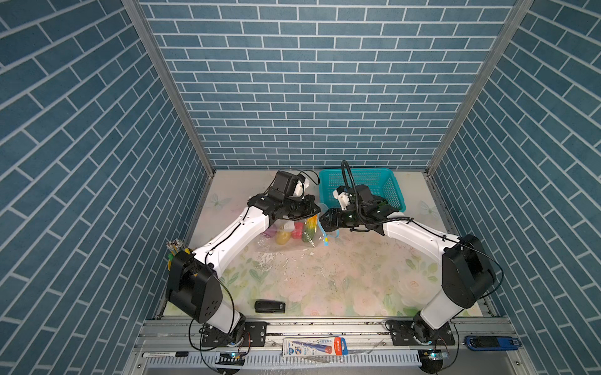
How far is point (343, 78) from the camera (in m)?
0.892
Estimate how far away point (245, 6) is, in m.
0.723
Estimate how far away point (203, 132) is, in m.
1.089
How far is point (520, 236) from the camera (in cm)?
73.4
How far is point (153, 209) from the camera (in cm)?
82.1
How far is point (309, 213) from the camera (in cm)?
70.3
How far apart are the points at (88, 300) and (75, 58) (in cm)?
59.1
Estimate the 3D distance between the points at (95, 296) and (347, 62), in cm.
104.7
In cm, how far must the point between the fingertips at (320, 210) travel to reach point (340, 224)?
8.7
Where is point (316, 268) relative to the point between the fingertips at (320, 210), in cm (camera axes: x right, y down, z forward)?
-1.0, 23.5, 8.9
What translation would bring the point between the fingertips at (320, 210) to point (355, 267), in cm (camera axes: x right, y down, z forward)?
14.1, 23.5, 9.8
